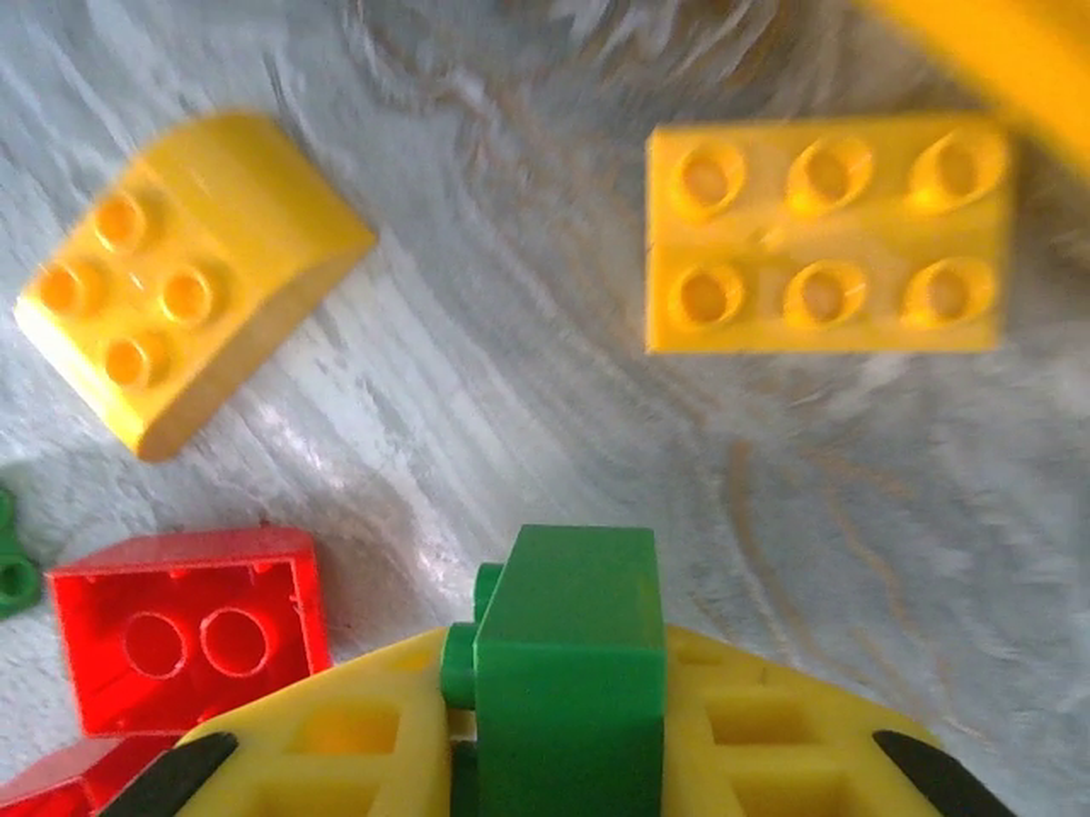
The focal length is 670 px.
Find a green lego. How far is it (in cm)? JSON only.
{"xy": [557, 664], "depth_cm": 6.6}
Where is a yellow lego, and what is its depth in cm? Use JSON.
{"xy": [222, 237], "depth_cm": 10.7}
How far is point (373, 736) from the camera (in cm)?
7.1
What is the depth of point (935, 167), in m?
0.087
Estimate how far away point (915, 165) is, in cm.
8.8
